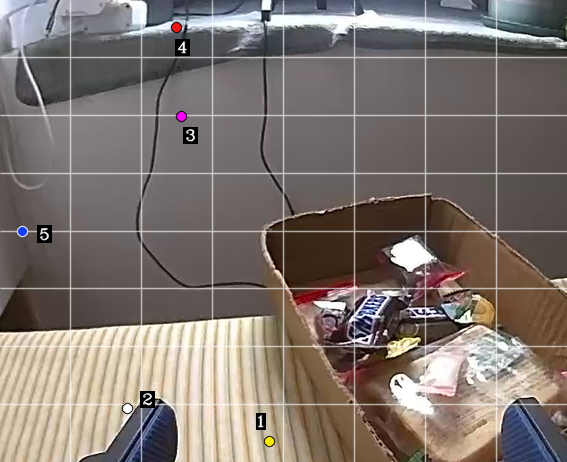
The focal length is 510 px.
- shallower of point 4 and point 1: point 1
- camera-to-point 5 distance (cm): 69
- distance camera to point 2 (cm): 32
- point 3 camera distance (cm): 63
